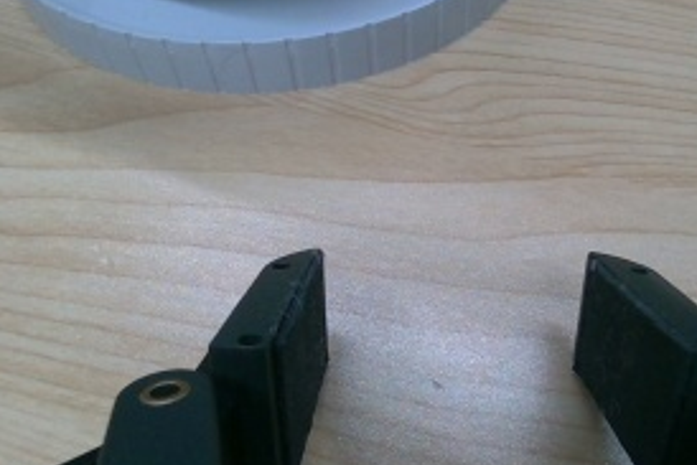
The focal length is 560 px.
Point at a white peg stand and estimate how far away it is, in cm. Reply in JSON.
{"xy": [303, 29], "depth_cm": 13.6}
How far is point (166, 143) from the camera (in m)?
0.136
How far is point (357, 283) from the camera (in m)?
0.116
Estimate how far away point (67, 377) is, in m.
0.106
